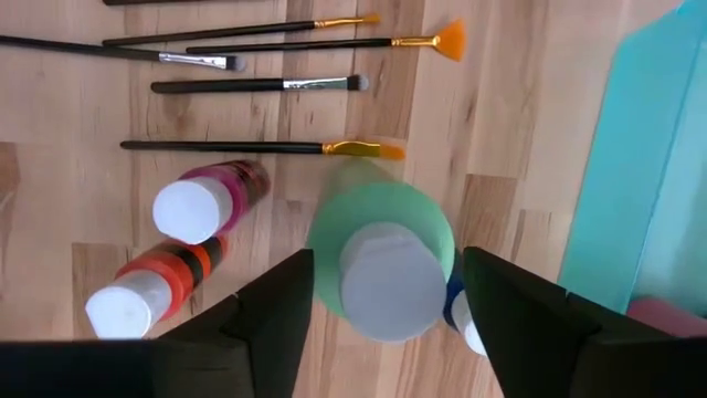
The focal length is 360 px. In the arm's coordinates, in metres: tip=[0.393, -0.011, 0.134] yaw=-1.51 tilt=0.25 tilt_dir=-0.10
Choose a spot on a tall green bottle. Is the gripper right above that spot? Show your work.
Tall green bottle: pixel (380, 260)
Spot straight below the gripper: (395, 260)
Error right in the image ≈ -0.007 m
Error up in the image ≈ 0.005 m
Image right, in the arm's axes = (cos(yaw), sin(yaw)) = (cos(-1.51), sin(-1.51)) = (0.061, -0.998)
Image up, in the arm's axes = (-sin(yaw), cos(yaw)) = (0.998, 0.061)
Move = error right × image right + error up × image up = -0.007 × (0.061, -0.998) + 0.005 × (0.998, 0.061) = (0.005, 0.007) m
Goal = tip + move = (0.393, -0.011) + (0.005, 0.007) = (0.398, -0.004) m
Length of the move = √(0.005² + 0.007²) = 0.009 m
Lined up (within 0.02 m)? 0.009 < 0.02, so yes
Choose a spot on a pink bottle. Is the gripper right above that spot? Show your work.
Pink bottle: pixel (199, 201)
Spot straight below the gripper: (395, 260)
Error right in the image ≈ -0.074 m
Error up in the image ≈ 0.013 m
Image right, in the arm's axes = (cos(yaw), sin(yaw)) = (cos(-1.51), sin(-1.51)) = (0.061, -0.998)
Image up, in the arm's axes = (-sin(yaw), cos(yaw)) = (0.998, 0.061)
Move = error right × image right + error up × image up = -0.074 × (0.061, -0.998) + 0.013 × (0.998, 0.061) = (0.008, 0.075) m
Goal = tip + move = (0.393, -0.011) + (0.008, 0.075) = (0.401, 0.064) m
Length of the move = √(0.008² + 0.075²) = 0.075 m
Lined up (within 0.02 m)? 0.075 ≥ 0.02, so no
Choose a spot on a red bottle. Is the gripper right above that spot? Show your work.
Red bottle: pixel (149, 290)
Spot straight below the gripper: (395, 260)
Error right in the image ≈ -0.102 m
Error up in the image ≈ -0.027 m
Image right, in the arm's axes = (cos(yaw), sin(yaw)) = (cos(-1.51), sin(-1.51)) = (0.061, -0.998)
Image up, in the arm's axes = (-sin(yaw), cos(yaw)) = (0.998, 0.061)
Move = error right × image right + error up × image up = -0.102 × (0.061, -0.998) + (-0.027) × (0.998, 0.061) = (-0.033, 0.100) m
Goal = tip + move = (0.393, -0.011) + (-0.033, 0.100) = (0.360, 0.089) m
Length of the move = √((-0.033)² + 0.100²) = 0.105 m
Lined up (within 0.02 m)? 0.105 ≥ 0.02, so no
